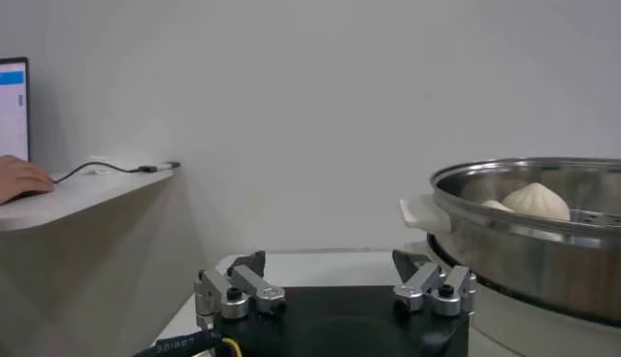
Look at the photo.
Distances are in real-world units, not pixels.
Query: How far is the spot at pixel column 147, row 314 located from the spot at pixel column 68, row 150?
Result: about 0.446 m
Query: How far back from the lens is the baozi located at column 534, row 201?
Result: about 0.387 m
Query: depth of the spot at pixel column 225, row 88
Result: about 0.673 m
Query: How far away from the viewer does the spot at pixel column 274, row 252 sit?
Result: about 0.732 m
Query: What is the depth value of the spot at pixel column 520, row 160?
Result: about 0.454 m
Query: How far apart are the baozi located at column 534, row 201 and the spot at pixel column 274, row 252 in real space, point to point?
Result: about 0.518 m
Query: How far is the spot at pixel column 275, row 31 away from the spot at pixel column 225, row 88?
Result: about 0.155 m
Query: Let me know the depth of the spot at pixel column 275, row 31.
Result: about 0.638 m
